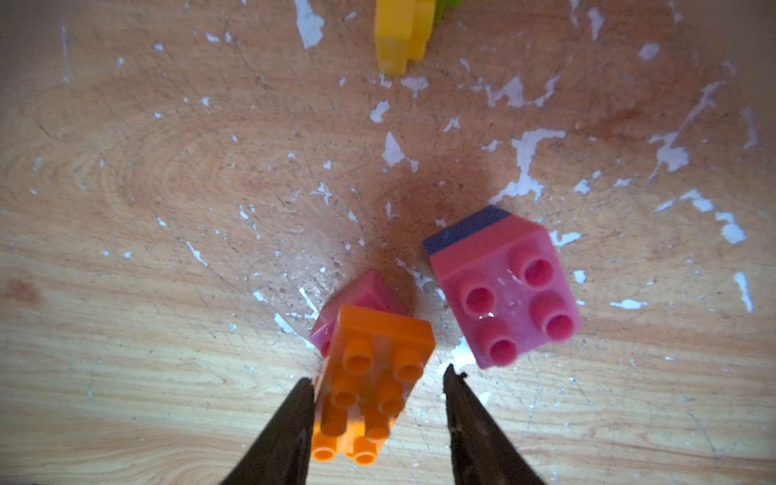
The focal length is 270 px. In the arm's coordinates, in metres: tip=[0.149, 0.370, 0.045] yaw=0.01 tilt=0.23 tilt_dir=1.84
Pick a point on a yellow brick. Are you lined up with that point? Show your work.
Yellow brick: at (401, 37)
Going straight down, the gripper lands at: (382, 392)
Offset right in the picture: about 0.004 m
Offset up in the picture: about 0.101 m
Picture right, in the arm's axes = (cos(yaw), sin(yaw)) = (cos(0.01), sin(0.01)) = (1.000, 0.010)
Picture up, in the arm's axes = (-sin(yaw), cos(yaw)) = (-0.010, 1.000)
Move = offset right * picture right + offset up * picture up = 0.004 * (1.000, 0.010) + 0.101 * (-0.010, 1.000) = (0.003, 0.101) m
Goal = tip + move = (0.149, 0.370) + (0.003, 0.101) = (0.152, 0.471) m
Length of the move = sqrt(0.003^2 + 0.101^2) = 0.101 m
Lined up (within 0.02 m)? 0.101 >= 0.02, so no
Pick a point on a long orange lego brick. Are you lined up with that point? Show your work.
Long orange lego brick: at (368, 378)
Going straight down, the gripper lands at: (382, 392)
Offset right in the picture: about -0.004 m
Offset up in the picture: about 0.011 m
Picture right, in the arm's axes = (cos(yaw), sin(yaw)) = (cos(0.01), sin(0.01)) = (1.000, 0.010)
Picture up, in the arm's axes = (-sin(yaw), cos(yaw)) = (-0.010, 1.000)
Move = offset right * picture right + offset up * picture up = -0.004 * (1.000, 0.010) + 0.011 * (-0.010, 1.000) = (-0.004, 0.011) m
Goal = tip + move = (0.149, 0.370) + (-0.004, 0.011) = (0.145, 0.381) m
Length of the move = sqrt((-0.004)^2 + 0.011^2) = 0.012 m
Lined up (within 0.02 m)? 0.012 < 0.02, so yes
